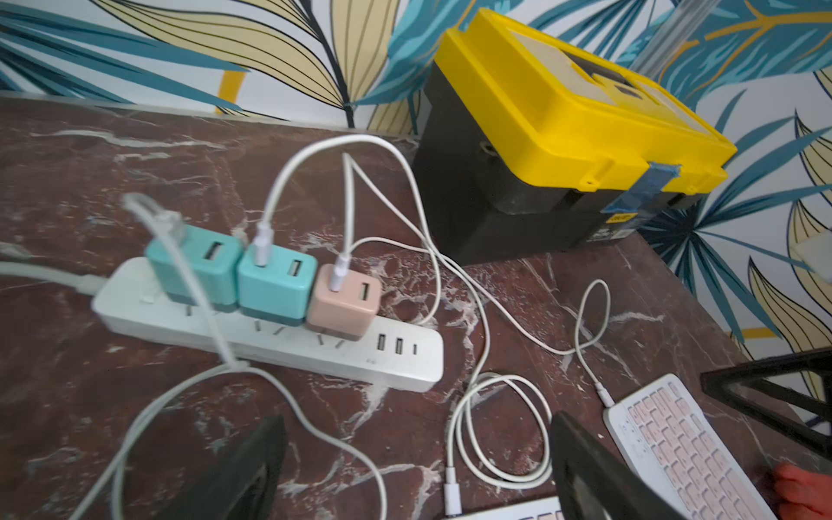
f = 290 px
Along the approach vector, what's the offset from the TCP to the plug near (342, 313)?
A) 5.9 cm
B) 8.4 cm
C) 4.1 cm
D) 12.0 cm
B
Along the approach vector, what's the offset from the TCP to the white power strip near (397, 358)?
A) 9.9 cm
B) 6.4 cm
A
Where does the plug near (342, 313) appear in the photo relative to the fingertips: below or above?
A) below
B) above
B
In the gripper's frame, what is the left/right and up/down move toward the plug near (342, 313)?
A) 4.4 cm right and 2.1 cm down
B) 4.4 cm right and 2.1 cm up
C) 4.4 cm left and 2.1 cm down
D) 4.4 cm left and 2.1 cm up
C
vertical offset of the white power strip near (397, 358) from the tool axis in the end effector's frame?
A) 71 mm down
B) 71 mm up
A
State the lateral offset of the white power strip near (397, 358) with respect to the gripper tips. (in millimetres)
13 mm left
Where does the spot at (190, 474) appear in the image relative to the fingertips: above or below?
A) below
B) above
A
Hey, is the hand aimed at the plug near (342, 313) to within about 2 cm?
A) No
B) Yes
A
